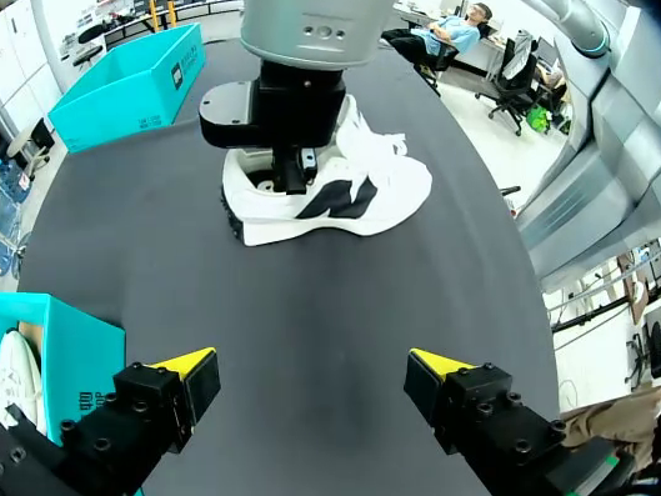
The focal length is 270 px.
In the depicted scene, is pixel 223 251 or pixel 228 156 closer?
pixel 228 156

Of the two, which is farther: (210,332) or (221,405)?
(210,332)

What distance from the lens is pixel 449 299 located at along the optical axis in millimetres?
333

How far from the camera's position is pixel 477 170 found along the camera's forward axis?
1.560 ft

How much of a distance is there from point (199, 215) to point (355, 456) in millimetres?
370

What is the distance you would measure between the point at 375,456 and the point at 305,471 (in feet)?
0.27

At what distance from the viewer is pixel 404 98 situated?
569mm

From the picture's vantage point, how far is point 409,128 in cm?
50.2

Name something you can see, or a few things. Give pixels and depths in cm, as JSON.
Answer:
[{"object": "shoe", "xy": [347, 191], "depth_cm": 30.1}]

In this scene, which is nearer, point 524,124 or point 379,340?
point 379,340

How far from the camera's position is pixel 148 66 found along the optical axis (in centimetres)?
52.3

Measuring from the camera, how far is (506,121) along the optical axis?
7.523ft

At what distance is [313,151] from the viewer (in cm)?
22.2

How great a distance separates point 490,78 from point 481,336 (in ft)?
14.59

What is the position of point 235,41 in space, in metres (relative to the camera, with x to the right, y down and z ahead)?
(-0.316, -0.727, 0.670)

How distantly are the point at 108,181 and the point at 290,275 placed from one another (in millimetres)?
386

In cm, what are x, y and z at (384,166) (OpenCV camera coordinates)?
(6.8, -10.2, 31.7)

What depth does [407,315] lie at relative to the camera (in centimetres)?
31.4
